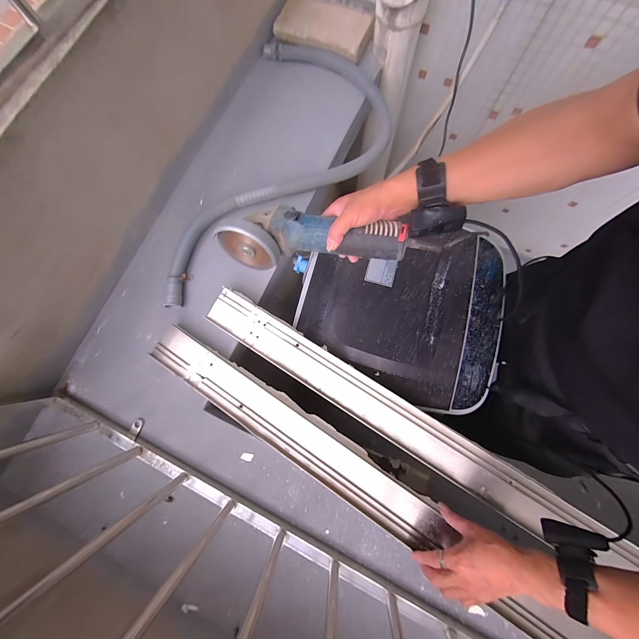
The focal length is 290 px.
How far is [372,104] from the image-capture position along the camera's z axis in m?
0.718

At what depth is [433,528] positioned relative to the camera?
0.501 m

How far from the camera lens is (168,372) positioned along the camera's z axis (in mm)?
600

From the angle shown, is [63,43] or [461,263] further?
[461,263]

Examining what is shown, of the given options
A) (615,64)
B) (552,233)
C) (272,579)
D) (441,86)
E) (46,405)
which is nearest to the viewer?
(272,579)

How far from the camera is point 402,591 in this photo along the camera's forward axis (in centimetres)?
49.2

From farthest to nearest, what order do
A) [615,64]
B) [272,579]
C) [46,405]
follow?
[615,64]
[46,405]
[272,579]

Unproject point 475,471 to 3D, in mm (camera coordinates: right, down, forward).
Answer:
(276, 269, 508)

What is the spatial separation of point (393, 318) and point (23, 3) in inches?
27.48

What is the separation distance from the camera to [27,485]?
555 millimetres

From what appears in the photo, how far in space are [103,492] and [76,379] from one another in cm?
23.7

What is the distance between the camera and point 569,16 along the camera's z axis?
2.078ft

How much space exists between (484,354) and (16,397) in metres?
0.931

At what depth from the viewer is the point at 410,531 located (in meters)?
0.500

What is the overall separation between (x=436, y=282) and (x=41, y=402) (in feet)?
2.804

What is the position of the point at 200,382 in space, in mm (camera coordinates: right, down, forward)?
(-238, 126, 576)

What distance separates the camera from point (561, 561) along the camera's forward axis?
379 millimetres

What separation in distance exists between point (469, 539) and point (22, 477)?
82.1 centimetres

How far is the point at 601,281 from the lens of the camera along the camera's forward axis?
11.20 inches

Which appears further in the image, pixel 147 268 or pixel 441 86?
pixel 441 86

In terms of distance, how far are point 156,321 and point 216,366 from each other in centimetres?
18.2

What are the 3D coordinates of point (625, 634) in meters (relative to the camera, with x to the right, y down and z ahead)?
(0.336, 0.346, 0.316)

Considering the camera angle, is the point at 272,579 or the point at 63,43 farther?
the point at 272,579
